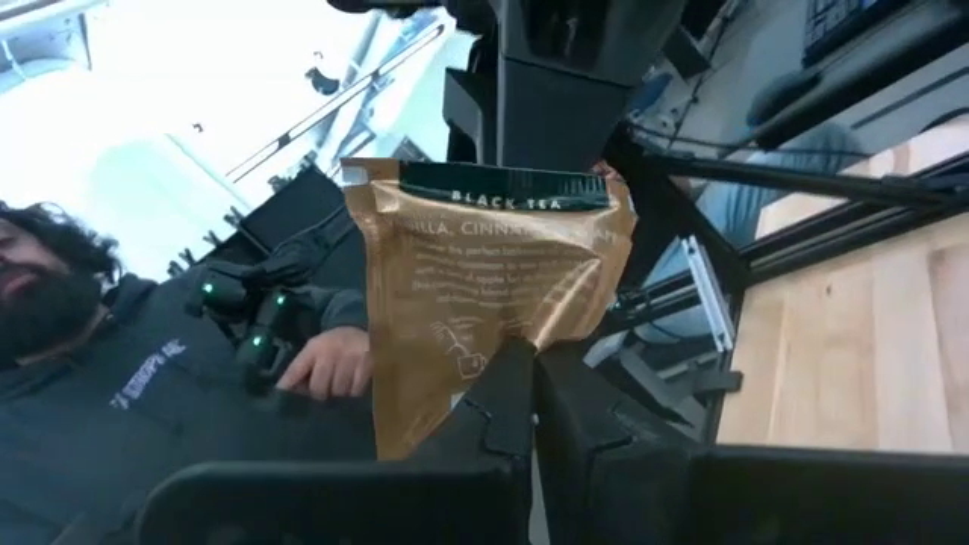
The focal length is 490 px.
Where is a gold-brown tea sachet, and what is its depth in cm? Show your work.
Pixel: (500, 241)
Edges: (367, 309), (618, 277)
Span in pixels = √((618 - 367)² + (309 - 277)²) = 253 px
Actual span ≈ 5.3 cm
Depth = focal length · actual span / span in pixels = 490 · 5.3 / 253 = 10.3 cm
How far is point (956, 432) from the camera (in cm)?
35.5
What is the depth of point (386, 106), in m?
4.685
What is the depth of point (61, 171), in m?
2.522
